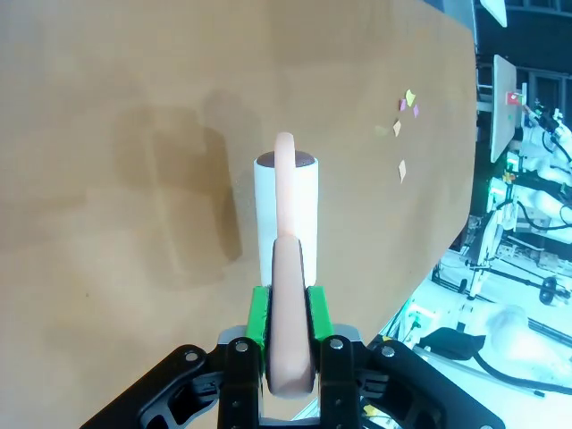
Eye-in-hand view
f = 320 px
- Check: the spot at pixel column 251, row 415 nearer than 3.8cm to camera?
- nope
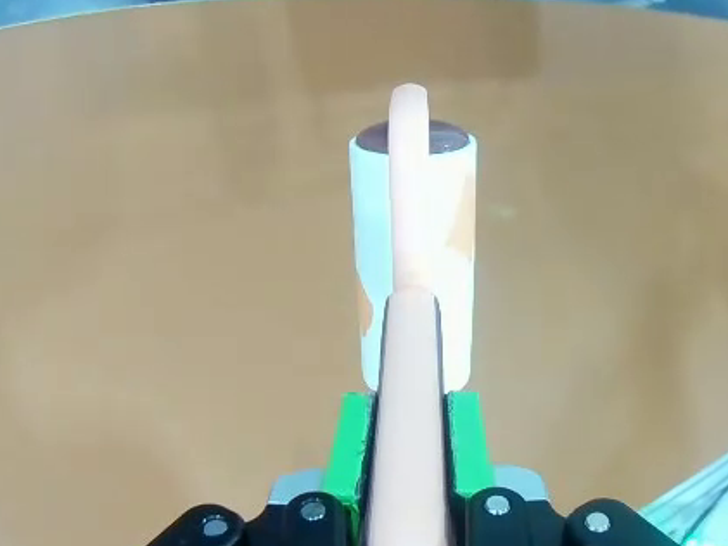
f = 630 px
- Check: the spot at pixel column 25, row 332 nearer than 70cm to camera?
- yep
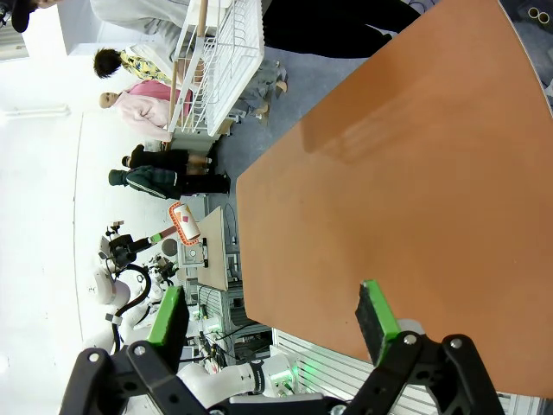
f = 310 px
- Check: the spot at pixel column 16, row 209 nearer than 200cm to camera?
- nope
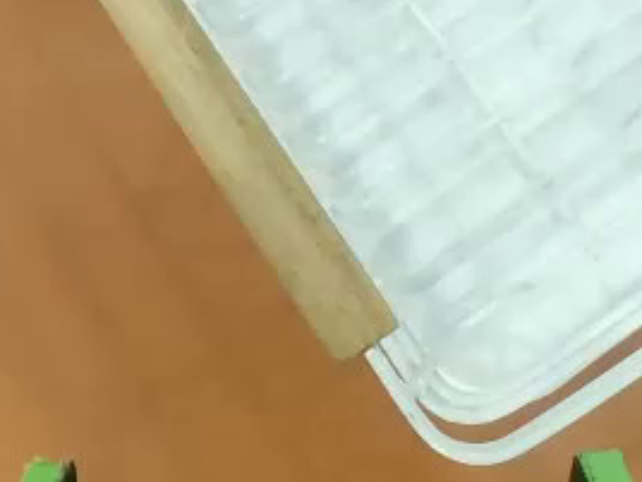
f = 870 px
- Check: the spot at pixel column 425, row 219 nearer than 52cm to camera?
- yep
